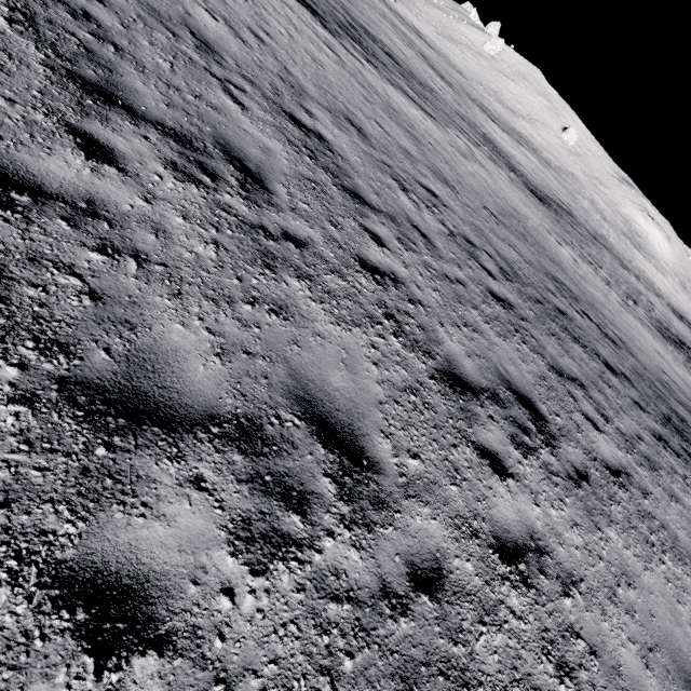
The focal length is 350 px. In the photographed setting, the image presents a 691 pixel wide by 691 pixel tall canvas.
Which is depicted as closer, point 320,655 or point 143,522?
point 143,522

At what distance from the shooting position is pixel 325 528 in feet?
8.92

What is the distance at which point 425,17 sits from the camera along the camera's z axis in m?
64.8

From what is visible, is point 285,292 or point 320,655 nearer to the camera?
point 320,655

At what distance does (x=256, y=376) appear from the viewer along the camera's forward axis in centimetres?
315

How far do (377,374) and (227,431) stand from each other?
1966mm

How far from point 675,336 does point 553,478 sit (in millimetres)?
29506

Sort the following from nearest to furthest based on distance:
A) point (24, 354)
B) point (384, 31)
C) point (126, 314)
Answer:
point (24, 354) → point (126, 314) → point (384, 31)

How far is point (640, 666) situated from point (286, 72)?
12.5 m

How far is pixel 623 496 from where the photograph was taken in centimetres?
602

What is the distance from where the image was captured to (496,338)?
22.2 feet

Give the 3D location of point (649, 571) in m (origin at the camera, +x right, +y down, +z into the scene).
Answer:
(4.48, 3.33, 5.09)

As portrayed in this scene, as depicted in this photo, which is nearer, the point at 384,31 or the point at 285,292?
the point at 285,292

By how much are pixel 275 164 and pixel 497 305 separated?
5.49 metres

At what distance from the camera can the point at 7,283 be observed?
2391mm

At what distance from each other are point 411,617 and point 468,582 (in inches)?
30.7

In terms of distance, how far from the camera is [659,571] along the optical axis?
5.25m

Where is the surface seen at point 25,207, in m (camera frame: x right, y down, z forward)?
(-2.58, -1.11, 2.78)

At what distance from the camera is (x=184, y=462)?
2.40 meters

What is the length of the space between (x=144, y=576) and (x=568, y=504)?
5.28 m

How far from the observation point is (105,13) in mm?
5270

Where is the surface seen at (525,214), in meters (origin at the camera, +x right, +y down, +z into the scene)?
(9.30, -6.79, 17.88)

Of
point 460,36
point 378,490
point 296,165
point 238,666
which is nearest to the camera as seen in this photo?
point 238,666
